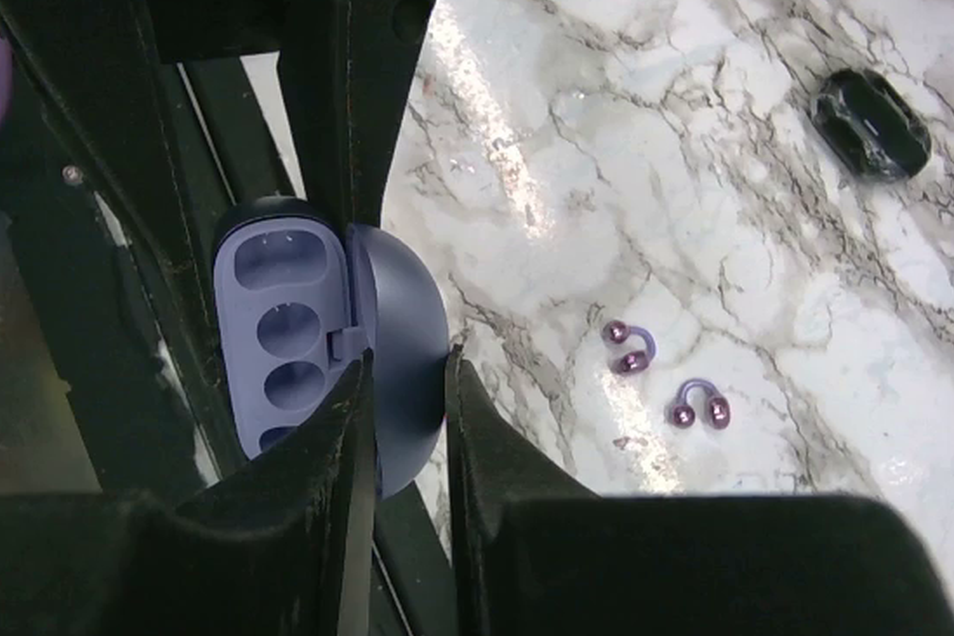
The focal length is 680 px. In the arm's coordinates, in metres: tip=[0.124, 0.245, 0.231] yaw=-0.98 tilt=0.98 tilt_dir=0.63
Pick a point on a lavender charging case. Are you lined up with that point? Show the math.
Lavender charging case: pixel (306, 298)
Where the gripper would land, going straight down: (413, 373)
Error right in the picture ≈ -0.020 m
Error up in the picture ≈ 0.016 m
Picture right, in the arm's axes = (cos(yaw), sin(yaw)) = (cos(-0.98), sin(-0.98)) = (0.557, -0.830)
Picture up, in the arm's axes = (-sin(yaw), cos(yaw)) = (0.830, 0.557)
Move = error right * picture right + error up * picture up = -0.020 * (0.557, -0.830) + 0.016 * (0.830, 0.557) = (0.002, 0.026) m
Goal = tip + move = (0.124, 0.245) + (0.002, 0.026) = (0.126, 0.271) m
Distance to move = sqrt(0.002^2 + 0.026^2) = 0.026 m
Lined up (within 0.02 m)? 0.026 >= 0.02, so no
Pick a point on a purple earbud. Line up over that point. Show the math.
Purple earbud: pixel (682, 414)
Where the gripper would land, going straight down: (413, 373)
Error right in the picture ≈ 0.120 m
Error up in the picture ≈ -0.026 m
Picture right, in the arm's axes = (cos(yaw), sin(yaw)) = (cos(-0.98), sin(-0.98)) = (0.557, -0.830)
Picture up, in the arm's axes = (-sin(yaw), cos(yaw)) = (0.830, 0.557)
Move = error right * picture right + error up * picture up = 0.120 * (0.557, -0.830) + (-0.026) * (0.830, 0.557) = (0.045, -0.114) m
Goal = tip + move = (0.124, 0.245) + (0.045, -0.114) = (0.169, 0.131) m
Distance to move = sqrt(0.045^2 + (-0.114)^2) = 0.123 m
Lined up before the move (within 0.02 m)? 0.123 >= 0.02, so no
